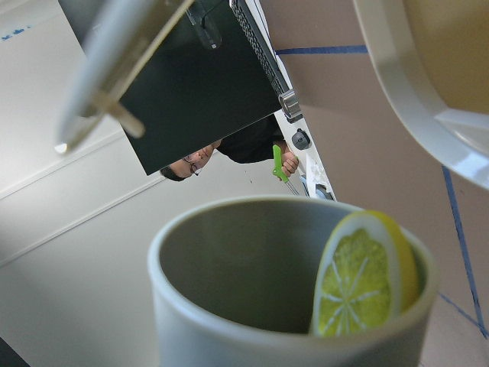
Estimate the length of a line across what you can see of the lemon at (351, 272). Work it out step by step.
True size ≈ 3.4 cm
Endpoints: (317, 277), (415, 265)
Size in pixels = sqrt((415 - 317)^2 + (277 - 265)^2) = 99 px
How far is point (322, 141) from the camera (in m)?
0.726
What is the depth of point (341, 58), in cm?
47.8
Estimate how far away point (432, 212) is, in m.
0.454
